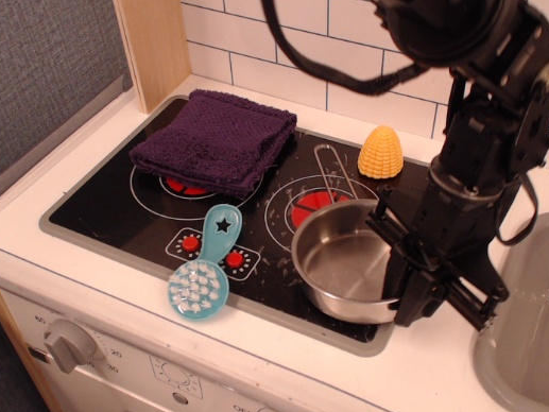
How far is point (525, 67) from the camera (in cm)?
27.0
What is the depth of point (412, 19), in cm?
23.0
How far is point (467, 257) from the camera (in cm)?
36.0
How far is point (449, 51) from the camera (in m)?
0.227
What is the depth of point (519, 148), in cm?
31.0
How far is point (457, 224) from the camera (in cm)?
34.3
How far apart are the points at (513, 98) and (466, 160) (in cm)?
4.8
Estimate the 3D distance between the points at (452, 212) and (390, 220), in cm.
6.6
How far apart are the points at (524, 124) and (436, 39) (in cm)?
9.2
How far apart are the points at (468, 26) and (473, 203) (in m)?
0.134
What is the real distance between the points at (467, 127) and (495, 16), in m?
0.104
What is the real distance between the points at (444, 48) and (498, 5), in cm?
2.2
